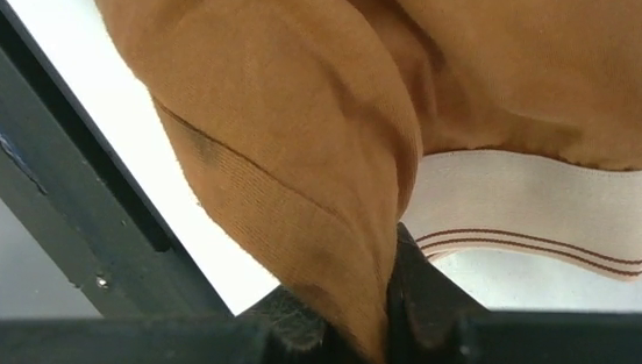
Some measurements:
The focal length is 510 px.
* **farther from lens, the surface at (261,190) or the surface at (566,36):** the surface at (566,36)
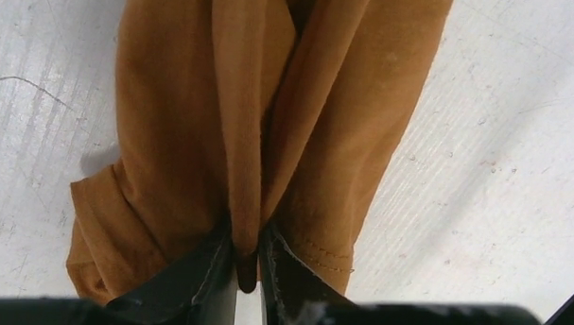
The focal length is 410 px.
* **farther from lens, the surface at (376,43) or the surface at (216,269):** the surface at (376,43)
